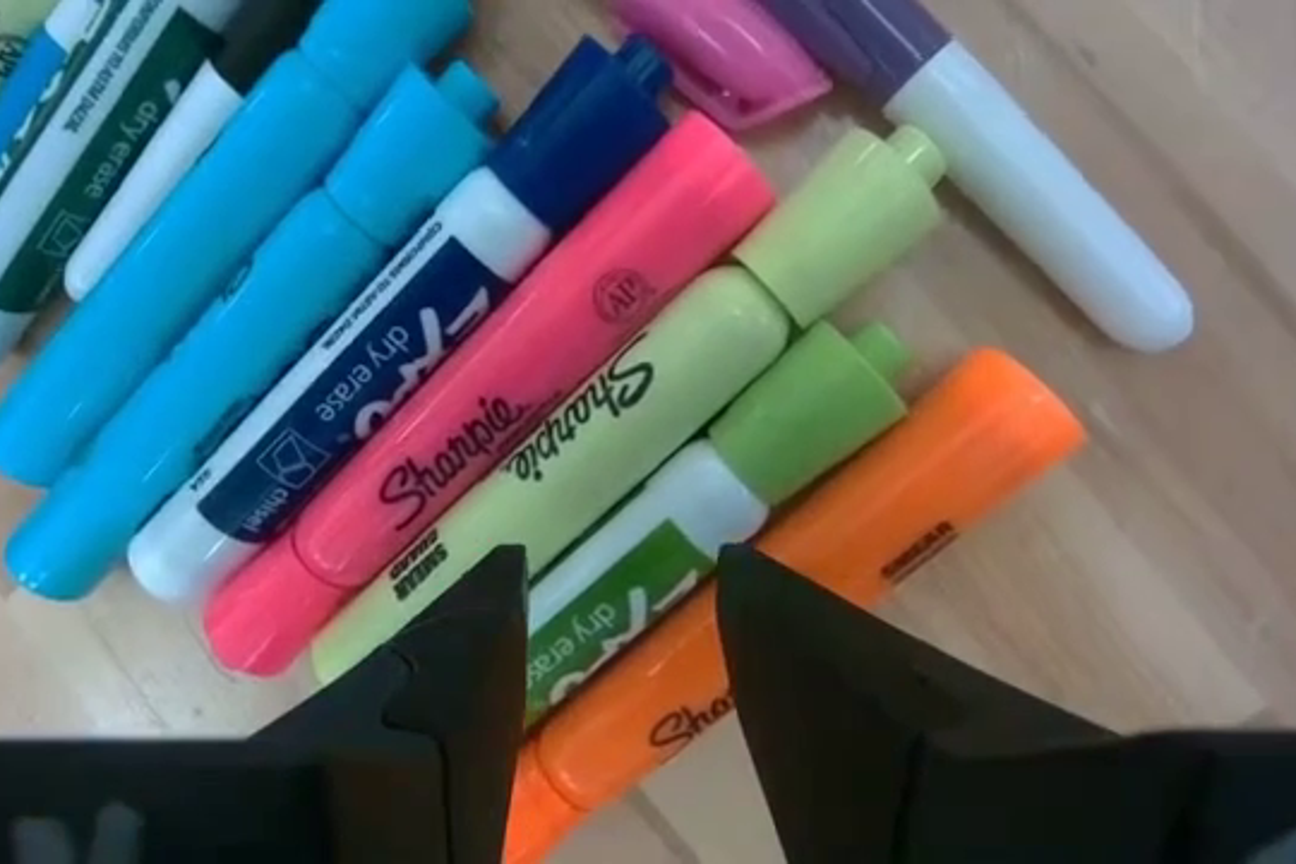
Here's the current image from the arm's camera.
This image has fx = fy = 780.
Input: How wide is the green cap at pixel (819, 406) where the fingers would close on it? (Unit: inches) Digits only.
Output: 0.6
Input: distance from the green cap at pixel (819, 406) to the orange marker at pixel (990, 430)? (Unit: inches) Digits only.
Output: 0.9
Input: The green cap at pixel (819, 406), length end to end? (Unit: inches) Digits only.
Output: 1.2
